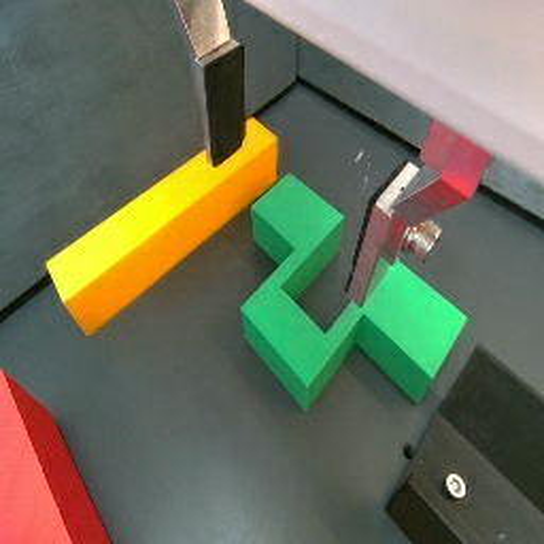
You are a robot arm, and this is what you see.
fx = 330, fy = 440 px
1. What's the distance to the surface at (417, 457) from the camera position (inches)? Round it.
~8 inches
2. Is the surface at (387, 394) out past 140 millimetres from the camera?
Yes
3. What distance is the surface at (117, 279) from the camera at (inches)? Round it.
~10 inches
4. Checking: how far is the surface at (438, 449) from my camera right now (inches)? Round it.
~8 inches
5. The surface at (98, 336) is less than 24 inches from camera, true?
Yes
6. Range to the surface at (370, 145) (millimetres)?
~350 millimetres
